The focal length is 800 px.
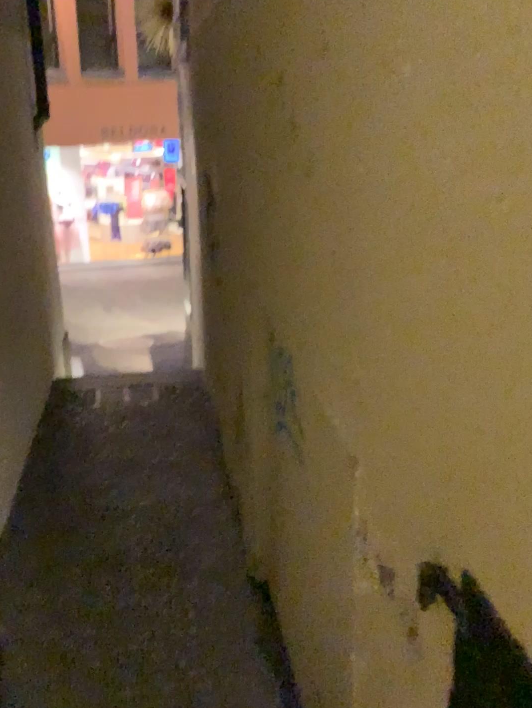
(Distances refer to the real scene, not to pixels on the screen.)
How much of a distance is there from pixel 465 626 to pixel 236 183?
2.84m

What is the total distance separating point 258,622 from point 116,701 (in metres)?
0.77

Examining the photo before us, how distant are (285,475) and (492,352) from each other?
1.99m

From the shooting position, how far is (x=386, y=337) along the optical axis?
4.85 ft

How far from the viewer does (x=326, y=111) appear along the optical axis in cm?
174

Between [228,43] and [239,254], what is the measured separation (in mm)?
948

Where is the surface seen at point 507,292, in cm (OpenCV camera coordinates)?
(29, -8, 98)

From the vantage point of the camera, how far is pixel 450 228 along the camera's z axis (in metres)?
1.14

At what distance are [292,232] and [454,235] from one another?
1.11m

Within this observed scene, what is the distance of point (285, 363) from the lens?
2.72 meters

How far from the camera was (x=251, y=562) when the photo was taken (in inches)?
152

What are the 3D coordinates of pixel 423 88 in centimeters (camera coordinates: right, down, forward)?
(23, -38, 118)

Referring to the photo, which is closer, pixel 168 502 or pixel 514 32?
pixel 514 32

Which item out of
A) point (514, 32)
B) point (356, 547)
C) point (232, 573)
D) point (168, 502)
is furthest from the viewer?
point (168, 502)

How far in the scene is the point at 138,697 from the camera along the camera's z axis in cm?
299

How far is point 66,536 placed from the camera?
4270mm

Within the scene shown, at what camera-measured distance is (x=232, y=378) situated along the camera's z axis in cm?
488

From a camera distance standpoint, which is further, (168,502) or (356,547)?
(168,502)

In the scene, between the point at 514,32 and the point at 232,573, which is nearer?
the point at 514,32

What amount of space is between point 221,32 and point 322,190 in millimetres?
1974

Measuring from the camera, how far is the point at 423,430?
133 centimetres

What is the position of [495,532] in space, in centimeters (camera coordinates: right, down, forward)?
(31, 24, 108)

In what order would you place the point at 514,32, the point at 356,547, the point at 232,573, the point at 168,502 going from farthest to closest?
the point at 168,502 > the point at 232,573 > the point at 356,547 > the point at 514,32
